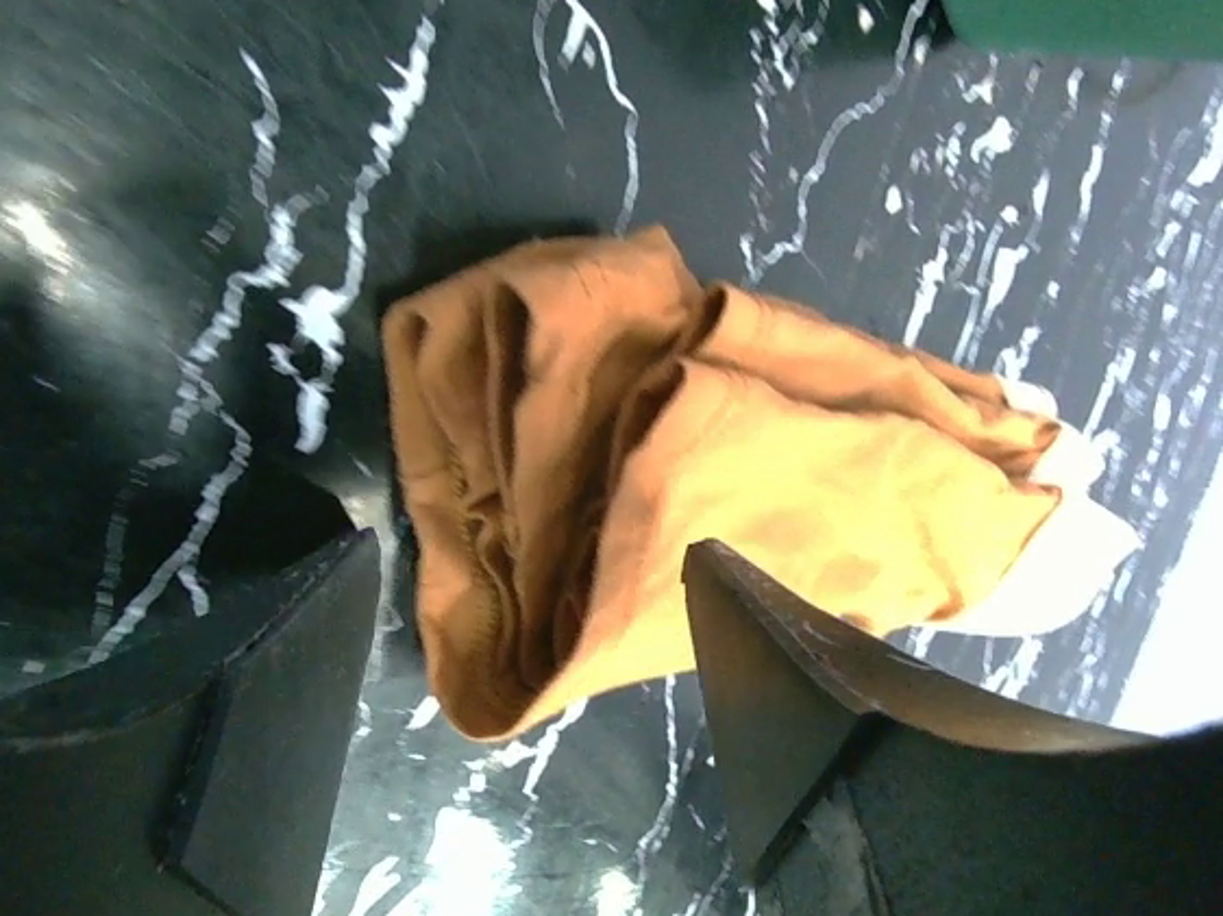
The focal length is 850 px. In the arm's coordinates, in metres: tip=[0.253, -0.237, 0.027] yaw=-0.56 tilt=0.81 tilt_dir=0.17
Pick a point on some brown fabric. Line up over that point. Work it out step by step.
Brown fabric: at (601, 414)
Going straight down, the gripper lands at: (508, 543)
Gap right in the picture ≈ 0.015 m
Gap up in the picture ≈ 0.023 m
Picture right, in the arm's axes = (cos(yaw), sin(yaw)) = (cos(-0.56), sin(-0.56)) = (0.847, -0.531)
Picture up, in the arm's axes = (-sin(yaw), cos(yaw)) = (0.531, 0.847)
Move = gap right × picture right + gap up × picture up = 0.015 × (0.847, -0.531) + 0.023 × (0.531, 0.847) = (0.025, 0.012) m
New position = tip + move = (0.253, -0.237) + (0.025, 0.012) = (0.278, -0.225) m
Length of the move = √(0.025² + 0.012²) = 0.028 m
Lined up before moving (within 0.02 m)? 0.028 ≥ 0.02, so no
